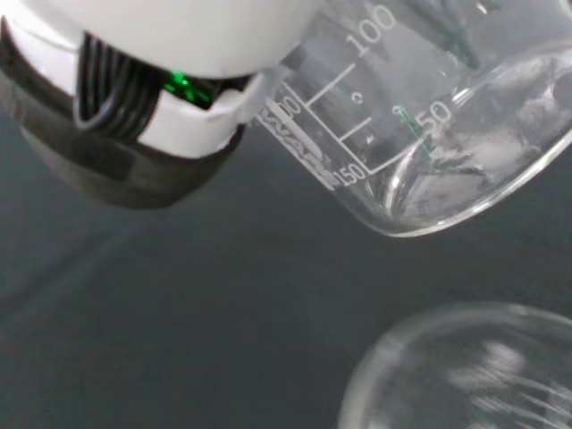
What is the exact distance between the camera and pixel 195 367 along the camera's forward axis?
251 mm

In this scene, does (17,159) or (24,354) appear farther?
(17,159)

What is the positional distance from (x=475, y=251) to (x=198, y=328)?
0.452 feet

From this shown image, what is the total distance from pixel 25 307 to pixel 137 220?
7.6cm

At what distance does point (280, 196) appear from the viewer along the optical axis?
0.317 metres

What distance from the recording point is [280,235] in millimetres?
296

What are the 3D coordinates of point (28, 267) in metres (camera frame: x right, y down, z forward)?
(-0.151, 0.031, 0.321)

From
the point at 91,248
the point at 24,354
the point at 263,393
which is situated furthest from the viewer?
the point at 91,248

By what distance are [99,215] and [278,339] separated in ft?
0.506

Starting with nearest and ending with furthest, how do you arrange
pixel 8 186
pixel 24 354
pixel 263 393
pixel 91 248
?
pixel 263 393
pixel 24 354
pixel 91 248
pixel 8 186

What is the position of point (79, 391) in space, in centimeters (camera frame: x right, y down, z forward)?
(-9.6, 8.1, 25.5)

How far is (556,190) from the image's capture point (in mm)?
276

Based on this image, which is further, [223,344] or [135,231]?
[135,231]

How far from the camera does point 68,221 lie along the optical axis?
34.3 cm

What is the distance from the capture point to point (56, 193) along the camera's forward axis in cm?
36.6

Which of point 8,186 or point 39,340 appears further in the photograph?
point 8,186

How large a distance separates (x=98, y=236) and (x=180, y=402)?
130 mm

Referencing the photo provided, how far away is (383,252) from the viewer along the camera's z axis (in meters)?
0.272

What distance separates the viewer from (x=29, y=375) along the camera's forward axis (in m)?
0.267

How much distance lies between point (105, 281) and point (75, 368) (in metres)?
0.052

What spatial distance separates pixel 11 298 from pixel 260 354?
15.3 cm

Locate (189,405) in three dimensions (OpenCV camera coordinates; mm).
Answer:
(-43, 83, 239)

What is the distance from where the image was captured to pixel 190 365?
0.252m
